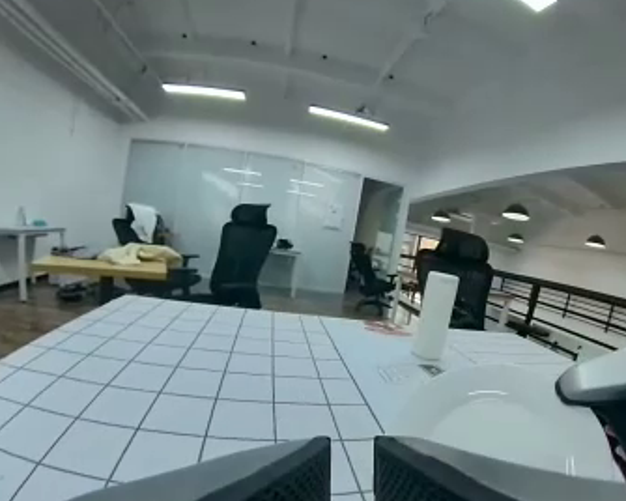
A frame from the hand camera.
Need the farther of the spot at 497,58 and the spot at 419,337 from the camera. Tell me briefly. Looks like the spot at 497,58.
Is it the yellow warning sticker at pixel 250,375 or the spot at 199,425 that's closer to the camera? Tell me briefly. The camera can't see the yellow warning sticker from here.
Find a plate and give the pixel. 499,427
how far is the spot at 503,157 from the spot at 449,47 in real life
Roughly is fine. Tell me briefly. It's about 1.6 meters.
